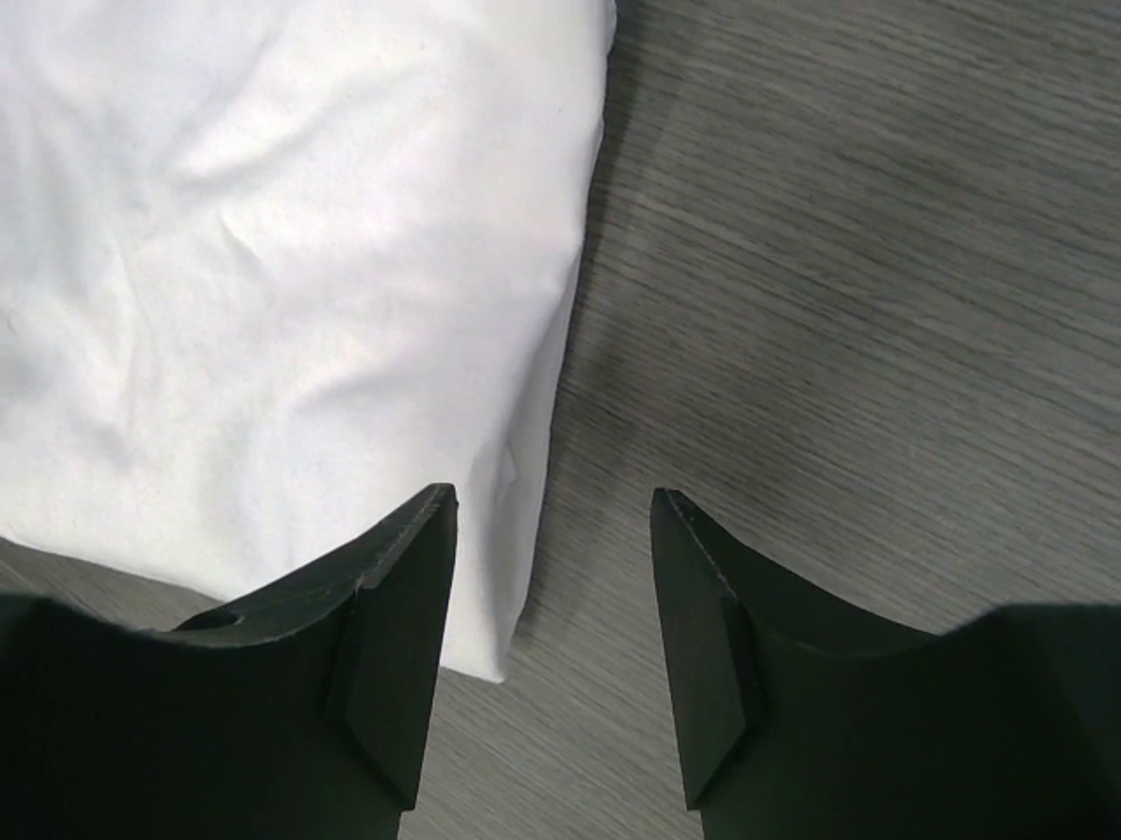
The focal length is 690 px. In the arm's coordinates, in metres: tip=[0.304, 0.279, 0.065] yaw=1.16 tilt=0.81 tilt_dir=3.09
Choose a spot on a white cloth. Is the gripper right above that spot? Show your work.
White cloth: pixel (293, 217)
Spot straight below the gripper: (615, 460)
Error right in the picture ~ -0.078 m
Error up in the picture ~ 0.066 m
Picture right, in the arm's axes = (cos(yaw), sin(yaw)) = (cos(1.16), sin(1.16)) = (0.399, 0.917)
Picture up, in the arm's axes = (-sin(yaw), cos(yaw)) = (-0.917, 0.399)
Move = error right * picture right + error up * picture up = -0.078 * (0.399, 0.917) + 0.066 * (-0.917, 0.399) = (-0.092, -0.045) m
Goal = tip + move = (0.304, 0.279) + (-0.092, -0.045) = (0.212, 0.234) m
Length of the move = sqrt((-0.092)**2 + (-0.045)**2) = 0.102 m
Lined up (within 0.02 m)? 0.102 >= 0.02, so no
